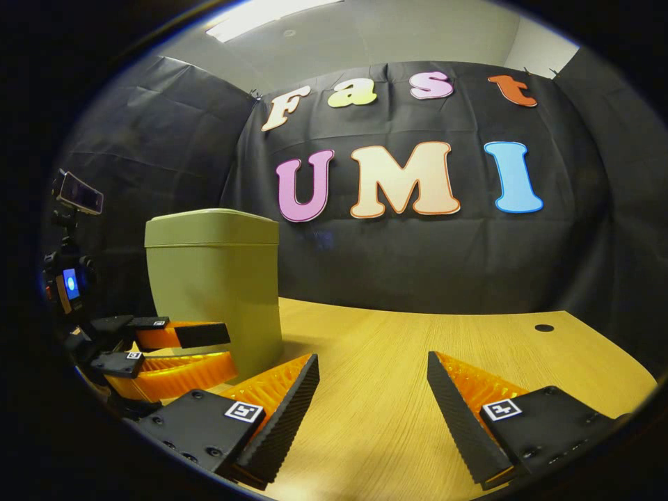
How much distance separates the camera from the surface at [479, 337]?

Approximately 41.3 centimetres.

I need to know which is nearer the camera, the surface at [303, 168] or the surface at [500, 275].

The closer one is the surface at [500, 275].

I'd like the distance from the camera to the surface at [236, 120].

About 102.9 centimetres.

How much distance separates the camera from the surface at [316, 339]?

Its depth is about 49.4 centimetres.

